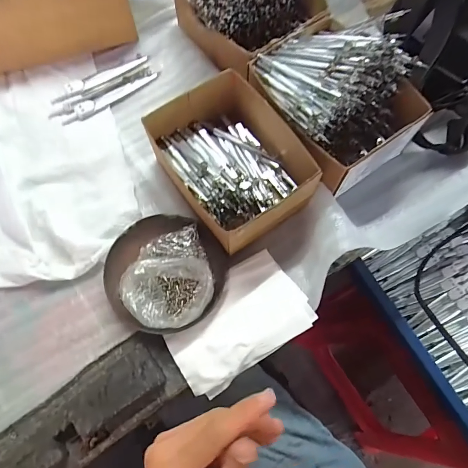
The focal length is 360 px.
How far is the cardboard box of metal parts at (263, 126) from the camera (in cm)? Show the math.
Edges: (183, 93), (281, 223)
Actual span ≈ 16.9 cm
Span in pixels = √((281 − 183)² + (223 − 93)²) = 163 px
Depth = focal length × actual span ÷ span in pixels = 360 × 16.9 ÷ 163 = 37.3 cm
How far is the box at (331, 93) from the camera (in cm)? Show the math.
Edges: (271, 106), (406, 11)
Actual span ≈ 17.4 cm
Span in pixels = √((406 − 271)² + (106 − 11)²) = 165 px
Depth = focal length × actual span ÷ span in pixels = 360 × 17.4 ÷ 165 = 38.0 cm
